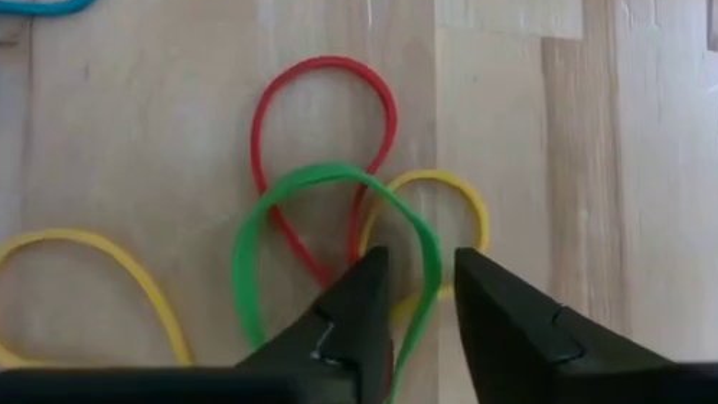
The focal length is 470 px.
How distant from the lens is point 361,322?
7.0 cm

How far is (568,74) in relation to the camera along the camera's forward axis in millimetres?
124

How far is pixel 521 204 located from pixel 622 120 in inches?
1.56

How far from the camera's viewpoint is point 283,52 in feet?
0.36

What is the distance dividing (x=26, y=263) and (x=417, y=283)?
0.09 m

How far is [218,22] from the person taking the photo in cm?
10.7

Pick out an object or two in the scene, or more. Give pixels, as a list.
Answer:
- green band [248,260]

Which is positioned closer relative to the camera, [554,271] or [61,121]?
[61,121]

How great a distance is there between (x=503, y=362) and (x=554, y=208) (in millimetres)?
60

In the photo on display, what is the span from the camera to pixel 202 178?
0.350ft

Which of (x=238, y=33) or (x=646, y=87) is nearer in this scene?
(x=238, y=33)

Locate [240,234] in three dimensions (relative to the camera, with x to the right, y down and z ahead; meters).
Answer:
(-0.027, 0.007, 0.108)

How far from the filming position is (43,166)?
0.331 ft

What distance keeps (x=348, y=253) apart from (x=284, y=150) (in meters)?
0.03

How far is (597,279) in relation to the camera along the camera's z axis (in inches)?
4.96

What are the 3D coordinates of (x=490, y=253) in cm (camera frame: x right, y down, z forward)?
(3.4, 1.3, 12.0)

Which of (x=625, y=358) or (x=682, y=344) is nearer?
(x=625, y=358)

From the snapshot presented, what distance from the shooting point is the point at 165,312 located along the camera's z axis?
10.5 centimetres
